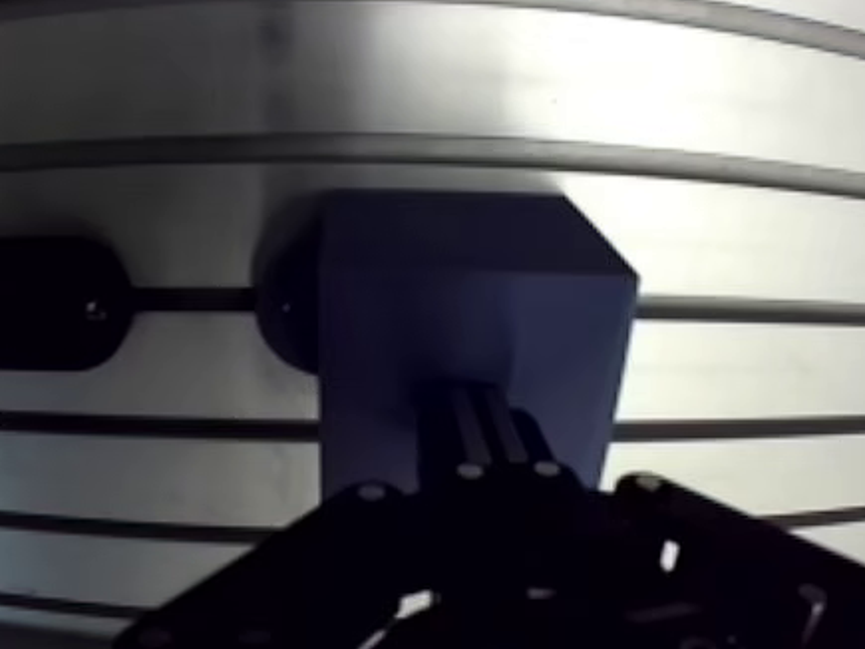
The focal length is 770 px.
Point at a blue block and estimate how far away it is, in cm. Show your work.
Pixel: (480, 287)
Opposite edges: (319, 343), (627, 343)
Span in pixels = 627 − 319 = 308 px
Real span ≈ 7.4 cm
Depth = focal length × real span ÷ span in pixels = 770 × 7.4 ÷ 308 = 18.5 cm
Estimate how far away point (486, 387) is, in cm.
17.4
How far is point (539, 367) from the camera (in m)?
0.177
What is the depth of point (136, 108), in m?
0.219
